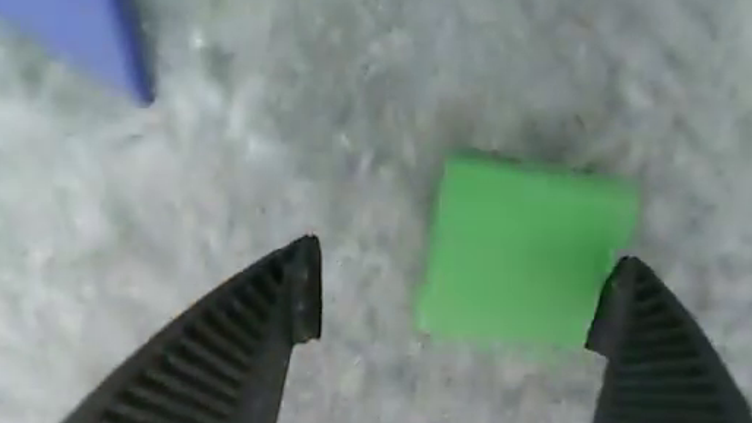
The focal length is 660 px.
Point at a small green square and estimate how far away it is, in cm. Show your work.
Pixel: (527, 239)
Endpoints: (513, 339), (542, 169)
Size in the image = √((542 − 513)² + (339 − 169)²) = 172 px
Real size ≈ 3.4 cm
Depth = focal length × real size ÷ size in the image = 660 × 3.4 ÷ 172 = 13.0 cm
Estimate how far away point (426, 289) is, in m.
0.13
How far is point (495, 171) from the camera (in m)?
0.12
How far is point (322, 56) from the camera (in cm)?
12.6
